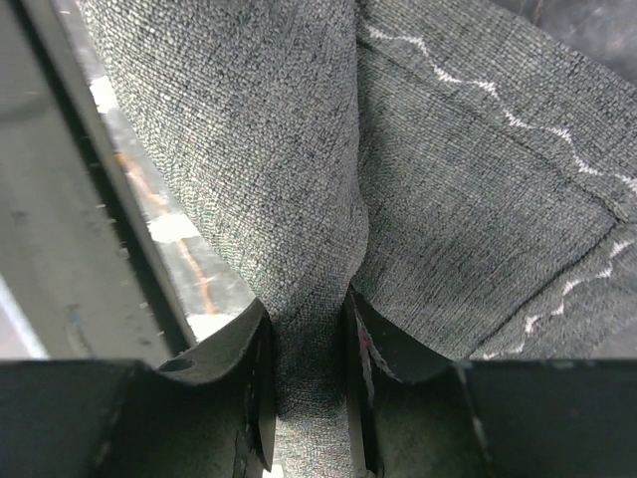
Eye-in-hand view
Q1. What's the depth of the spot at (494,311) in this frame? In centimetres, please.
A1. 13.2 centimetres

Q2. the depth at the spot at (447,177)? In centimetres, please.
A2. 11.9 centimetres

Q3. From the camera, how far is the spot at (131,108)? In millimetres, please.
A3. 90 millimetres

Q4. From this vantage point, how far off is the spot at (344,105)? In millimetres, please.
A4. 98 millimetres

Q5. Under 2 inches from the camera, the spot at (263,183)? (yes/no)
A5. no

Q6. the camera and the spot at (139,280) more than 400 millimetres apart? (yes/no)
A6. no

